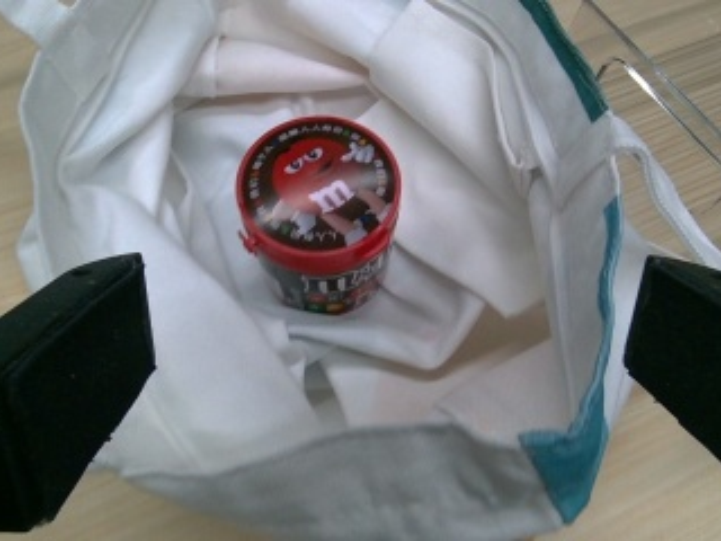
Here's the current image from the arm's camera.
Work out how far the spot at pixel (x=683, y=499) is from the camera's viewpoint. (Unit: cm)
Answer:
about 22.0 cm
Not the pixel distance, the real one: how far is the red lid at (x=321, y=208) from the spot at pixel (x=88, y=55)? (Unit: cm)
Answer:
about 13.3 cm
Distance from camera: which is greater, the spot at pixel (x=66, y=456) or the spot at pixel (x=352, y=276)?
Answer:
the spot at pixel (x=352, y=276)
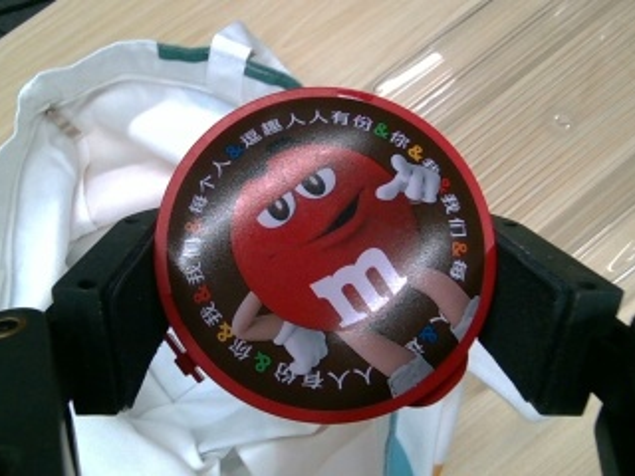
Work out how far the white bag at (x=106, y=159) is from the camera's viewpoint. (Unit: cm)
Answer:
about 30.1 cm
Not the pixel distance, the real one: how far is the round red tin at (x=326, y=252) from the white bag at (x=106, y=159)? (Unit: cm)
Answer:
about 27.9 cm
Distance from camera: which is greater, the round red tin at (x=326, y=252) or the spot at pixel (x=86, y=189)?
Answer:
the spot at pixel (x=86, y=189)
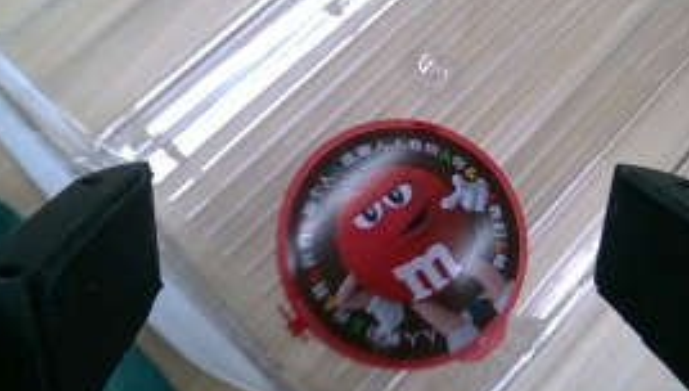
Work out how far the red tin at (x=402, y=240) is from the camera's viewpoint. (Unit: cm)
Answer:
about 13.9 cm
Not the pixel distance, the real one: how far is the red tin at (x=402, y=240) from the spot at pixel (x=134, y=255)? (Unit: cm)
Answer:
about 6.8 cm
Distance from camera: which is greater, the spot at pixel (x=428, y=315) or the spot at pixel (x=206, y=29)?
Answer:
the spot at pixel (x=206, y=29)
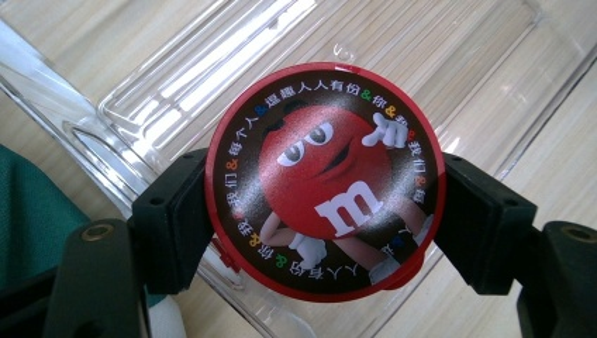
Work out how far the round red tin at (x=324, y=180) is from the camera's viewpoint. (Unit: cm)
Answer:
about 7.0 cm
Not the pixel distance, the real one: how far is the spot at pixel (x=345, y=49) from the round red tin at (x=324, y=180)? (Unit: cm)
Answer:
about 14.6 cm
Distance from camera: which is greater, the spot at pixel (x=465, y=78) or the spot at pixel (x=476, y=224)?
Answer:
the spot at pixel (x=465, y=78)
